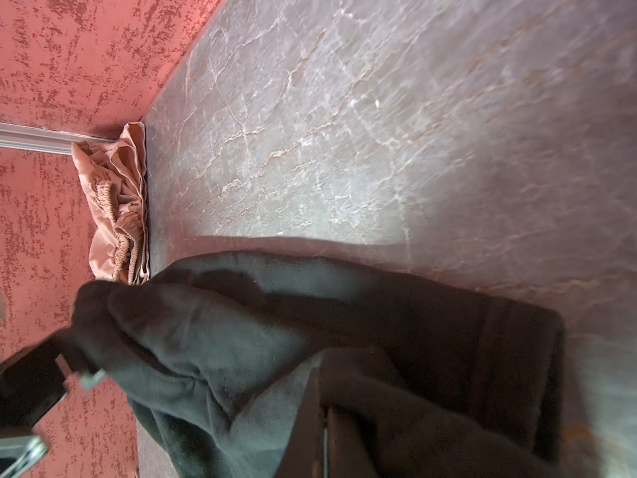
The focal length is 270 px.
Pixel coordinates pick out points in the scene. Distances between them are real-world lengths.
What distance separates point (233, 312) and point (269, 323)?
0.116 ft

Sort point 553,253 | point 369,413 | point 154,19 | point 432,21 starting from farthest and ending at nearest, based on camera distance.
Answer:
point 154,19 > point 432,21 > point 553,253 > point 369,413

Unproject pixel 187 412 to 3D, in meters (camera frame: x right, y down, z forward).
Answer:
(-0.108, 0.133, 0.225)

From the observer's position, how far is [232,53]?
9.78 inches

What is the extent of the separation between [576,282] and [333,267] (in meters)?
0.109

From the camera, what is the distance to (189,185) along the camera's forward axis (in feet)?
1.108

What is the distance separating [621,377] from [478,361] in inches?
1.63

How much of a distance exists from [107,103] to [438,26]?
0.582 metres

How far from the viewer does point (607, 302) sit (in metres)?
0.091

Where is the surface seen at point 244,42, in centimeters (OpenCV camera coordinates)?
(-6.5, -16.3, 23.4)

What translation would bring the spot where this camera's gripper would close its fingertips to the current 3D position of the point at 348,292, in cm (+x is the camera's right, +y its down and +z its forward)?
(1.8, -1.8, 6.3)

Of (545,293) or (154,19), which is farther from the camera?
(154,19)

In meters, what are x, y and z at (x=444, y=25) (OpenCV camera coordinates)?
(0.058, -0.091, 0.120)

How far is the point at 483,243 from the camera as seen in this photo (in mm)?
115

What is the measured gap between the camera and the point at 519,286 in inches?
4.23

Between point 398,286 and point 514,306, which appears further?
point 398,286

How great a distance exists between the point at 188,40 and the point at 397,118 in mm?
329

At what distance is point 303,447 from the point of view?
0.063 metres

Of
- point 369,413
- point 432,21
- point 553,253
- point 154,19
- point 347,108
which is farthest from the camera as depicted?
point 154,19

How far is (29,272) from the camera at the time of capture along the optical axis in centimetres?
55.3

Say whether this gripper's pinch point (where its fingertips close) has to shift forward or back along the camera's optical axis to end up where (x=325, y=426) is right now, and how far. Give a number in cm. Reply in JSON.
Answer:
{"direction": "back", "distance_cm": 2.5}

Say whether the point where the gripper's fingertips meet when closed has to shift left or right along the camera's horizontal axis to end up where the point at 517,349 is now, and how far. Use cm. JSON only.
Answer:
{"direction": "right", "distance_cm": 7.4}

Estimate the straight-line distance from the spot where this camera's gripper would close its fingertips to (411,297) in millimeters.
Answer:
63

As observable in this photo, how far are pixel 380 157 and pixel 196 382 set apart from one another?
21.6cm

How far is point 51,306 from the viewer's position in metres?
0.573

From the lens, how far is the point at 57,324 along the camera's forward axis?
0.579 meters

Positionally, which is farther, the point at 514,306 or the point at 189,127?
the point at 189,127
